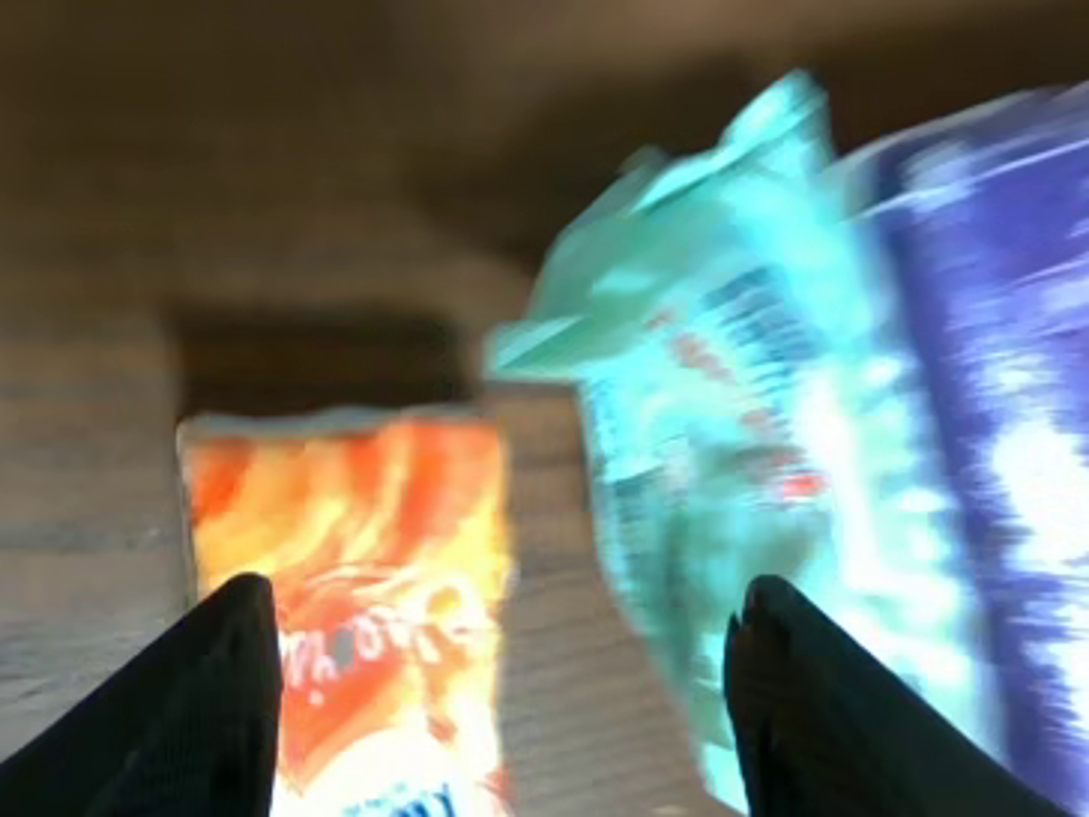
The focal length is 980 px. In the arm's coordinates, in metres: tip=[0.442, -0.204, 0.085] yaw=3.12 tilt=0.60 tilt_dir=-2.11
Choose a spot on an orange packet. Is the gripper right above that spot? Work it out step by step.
Orange packet: at (348, 498)
Spot straight below the gripper: (376, 523)
Error right in the picture ≈ -0.004 m
Error up in the picture ≈ 0.004 m
Picture right, in the arm's axes = (cos(yaw), sin(yaw)) = (cos(3.12), sin(3.12)) = (-1.000, 0.022)
Picture up, in the arm's axes = (-sin(yaw), cos(yaw)) = (-0.022, -1.000)
Move = error right × picture right + error up × picture up = -0.004 × (-1.000, 0.022) + 0.004 × (-0.022, -1.000) = (0.004, -0.004) m
Target = tip + move = (0.442, -0.204) + (0.004, -0.004) = (0.446, -0.208) m
Distance to move = √(0.004² + (-0.004)²) = 0.006 m
Lined up (within 0.02 m)? 0.006 < 0.02, so yes
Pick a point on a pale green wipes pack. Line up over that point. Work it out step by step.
Pale green wipes pack: at (713, 324)
Spot straight below the gripper: (376, 523)
Error right in the picture ≈ 0.049 m
Error up in the picture ≈ 0.031 m
Picture right, in the arm's axes = (cos(yaw), sin(yaw)) = (cos(3.12), sin(3.12)) = (-1.000, 0.022)
Picture up, in the arm's axes = (-sin(yaw), cos(yaw)) = (-0.022, -1.000)
Move = error right × picture right + error up × picture up = 0.049 × (-1.000, 0.022) + 0.031 × (-0.022, -1.000) = (-0.050, -0.030) m
Target = tip + move = (0.442, -0.204) + (-0.050, -0.030) = (0.392, -0.234) m
Distance to move = √((-0.050)² + (-0.030)²) = 0.058 m
Lined up already (within 0.02 m)? 0.058 ≥ 0.02, so no
